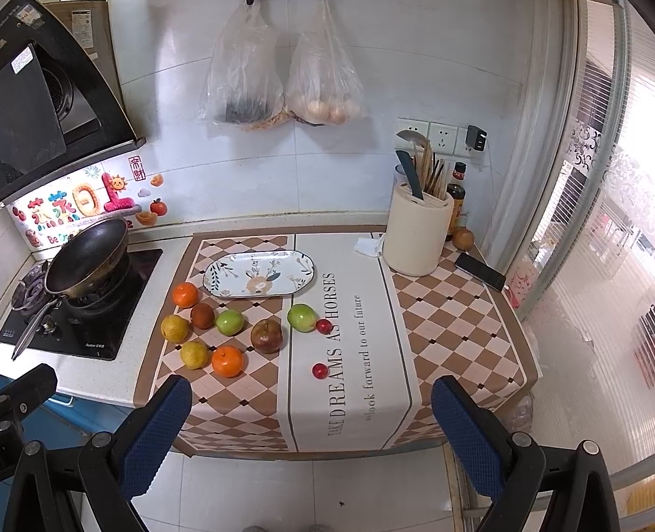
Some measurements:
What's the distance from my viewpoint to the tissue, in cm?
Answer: Approx. 79.5 centimetres.
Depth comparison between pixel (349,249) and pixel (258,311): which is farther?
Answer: Pixel (349,249).
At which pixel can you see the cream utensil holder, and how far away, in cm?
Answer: (416,236), 64.7 centimetres
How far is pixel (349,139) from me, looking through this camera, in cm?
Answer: Approx. 71.2 centimetres.
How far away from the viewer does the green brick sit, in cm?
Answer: No green brick visible.
